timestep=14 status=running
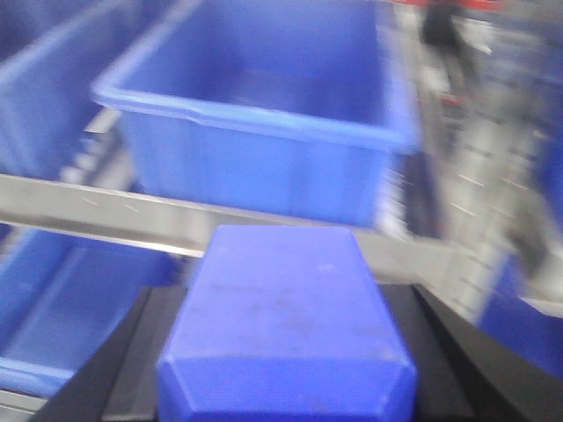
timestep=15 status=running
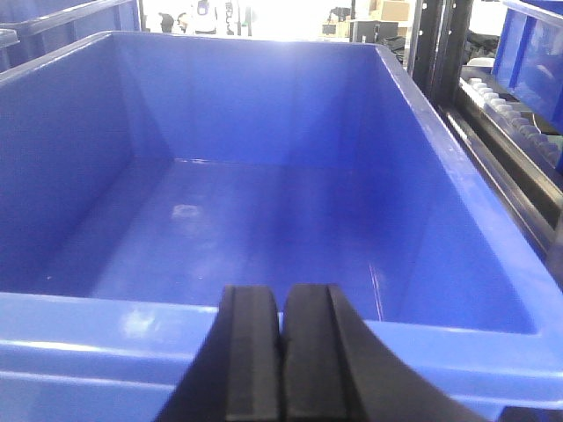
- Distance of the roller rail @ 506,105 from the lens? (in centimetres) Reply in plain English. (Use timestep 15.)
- Around 85.0 cm.
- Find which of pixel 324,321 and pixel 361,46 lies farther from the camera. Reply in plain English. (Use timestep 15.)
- I'd go with pixel 361,46.
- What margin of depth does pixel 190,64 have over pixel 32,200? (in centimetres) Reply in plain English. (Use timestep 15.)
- By about 16.7 cm.
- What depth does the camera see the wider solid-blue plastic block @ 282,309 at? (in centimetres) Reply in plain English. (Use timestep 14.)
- It's about 8.3 cm away.
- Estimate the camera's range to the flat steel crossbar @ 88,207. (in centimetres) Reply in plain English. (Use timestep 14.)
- The depth is 58.8 cm.
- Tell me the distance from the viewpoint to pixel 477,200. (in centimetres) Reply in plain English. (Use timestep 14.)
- About 54.6 cm.
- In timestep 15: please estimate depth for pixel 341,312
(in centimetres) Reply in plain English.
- 9.5 cm.
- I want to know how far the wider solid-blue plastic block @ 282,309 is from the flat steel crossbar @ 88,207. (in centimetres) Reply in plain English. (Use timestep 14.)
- They're about 56.8 cm apart.
